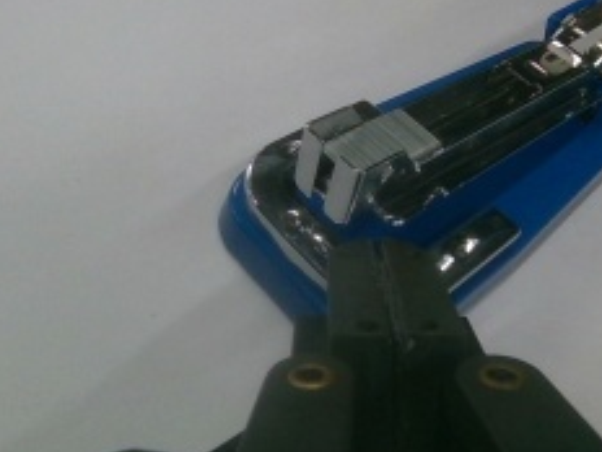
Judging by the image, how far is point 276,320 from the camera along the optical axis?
0.402ft

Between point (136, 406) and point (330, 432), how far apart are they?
0.06 m

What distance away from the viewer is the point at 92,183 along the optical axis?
0.14 meters

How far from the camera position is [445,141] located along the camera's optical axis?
0.388ft

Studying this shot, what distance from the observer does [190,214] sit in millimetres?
137

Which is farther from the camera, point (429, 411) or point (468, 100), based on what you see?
point (468, 100)

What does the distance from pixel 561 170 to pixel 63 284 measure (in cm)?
12.7

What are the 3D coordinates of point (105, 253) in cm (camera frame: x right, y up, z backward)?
(-4.4, -0.6, -12.7)

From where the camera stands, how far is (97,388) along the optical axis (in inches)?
4.28

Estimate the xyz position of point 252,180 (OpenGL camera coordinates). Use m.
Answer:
(-0.010, 0.010, -0.126)

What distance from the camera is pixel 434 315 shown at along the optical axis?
7.7cm

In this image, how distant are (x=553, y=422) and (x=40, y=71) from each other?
0.16 m

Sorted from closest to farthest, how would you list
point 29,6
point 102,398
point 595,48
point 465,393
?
point 465,393, point 102,398, point 595,48, point 29,6

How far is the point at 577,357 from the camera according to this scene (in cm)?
12.7

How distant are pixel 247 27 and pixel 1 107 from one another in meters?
0.08

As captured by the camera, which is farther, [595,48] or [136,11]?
[136,11]

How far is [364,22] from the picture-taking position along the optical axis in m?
0.20

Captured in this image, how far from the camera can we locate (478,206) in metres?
0.13

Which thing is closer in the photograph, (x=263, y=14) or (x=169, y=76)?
(x=169, y=76)

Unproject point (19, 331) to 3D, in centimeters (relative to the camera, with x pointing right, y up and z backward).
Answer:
(-5.6, -2.1, -11.3)

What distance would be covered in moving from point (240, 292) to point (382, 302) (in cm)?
5.1

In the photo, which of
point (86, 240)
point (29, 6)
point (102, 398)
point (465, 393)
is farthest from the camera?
point (29, 6)

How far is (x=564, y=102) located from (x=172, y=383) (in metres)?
0.12
